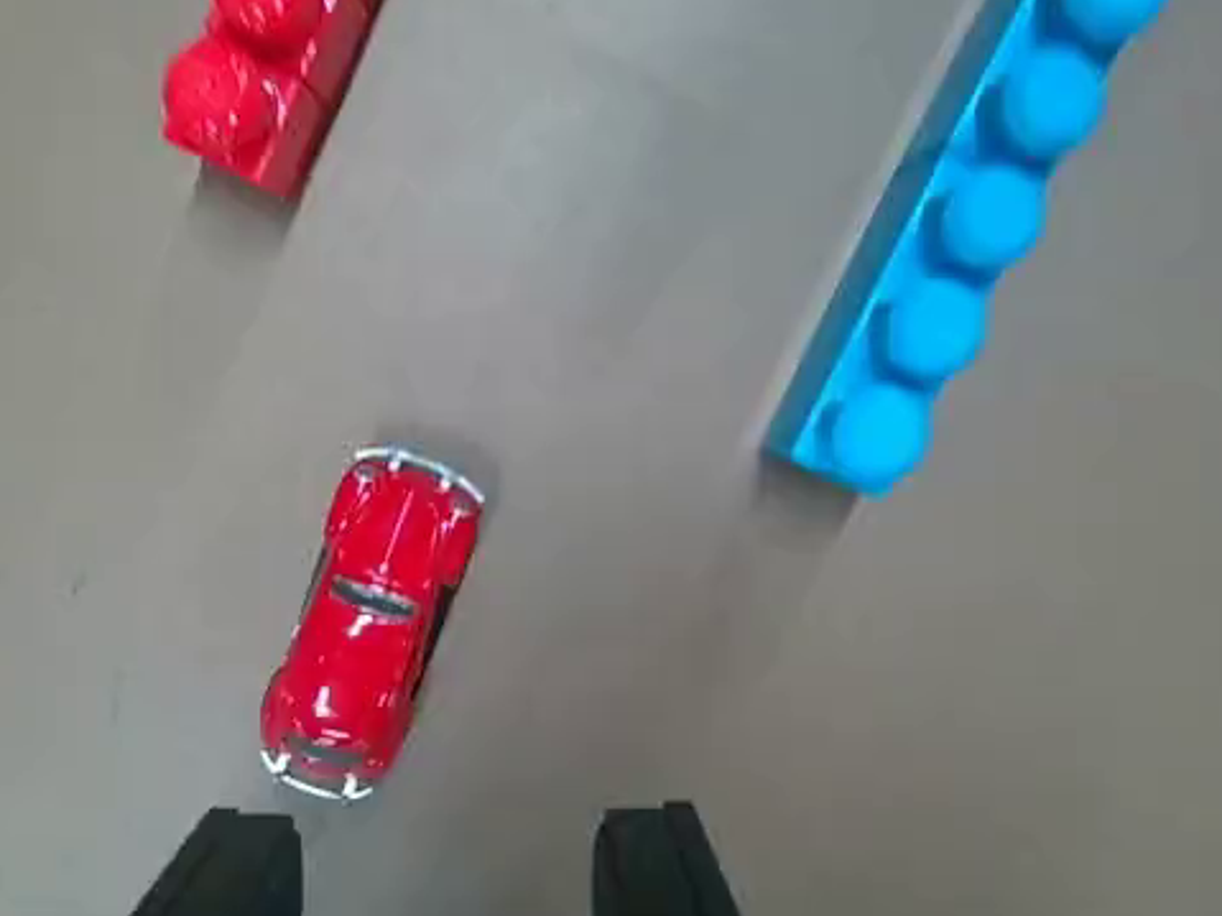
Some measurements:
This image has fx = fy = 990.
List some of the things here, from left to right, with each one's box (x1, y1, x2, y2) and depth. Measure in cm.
red toy brick: [163, 36, 327, 199]; 26.1 cm
red toy car: [260, 447, 485, 801]; 29.7 cm

